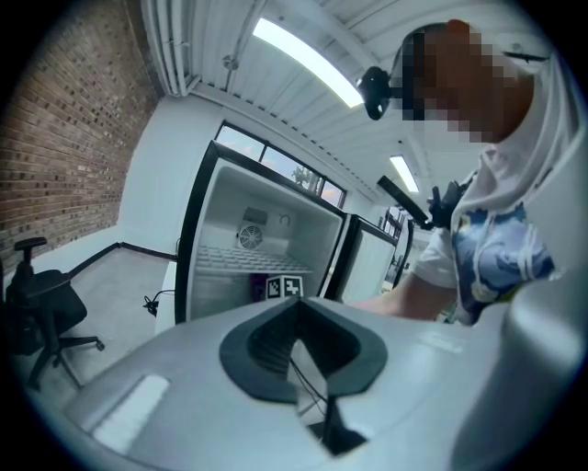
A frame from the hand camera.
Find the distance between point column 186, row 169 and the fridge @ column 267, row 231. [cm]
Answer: About 216 cm.
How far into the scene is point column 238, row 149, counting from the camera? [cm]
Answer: It's 213 cm away.
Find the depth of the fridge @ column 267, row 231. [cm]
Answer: Estimated at 47 cm.
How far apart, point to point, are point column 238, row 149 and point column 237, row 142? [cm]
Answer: Just about 14 cm.
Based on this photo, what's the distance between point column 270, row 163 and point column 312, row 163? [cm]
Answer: About 93 cm, straight-line.
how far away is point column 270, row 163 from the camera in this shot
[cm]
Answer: Point column 270, row 163 sits about 248 cm away.
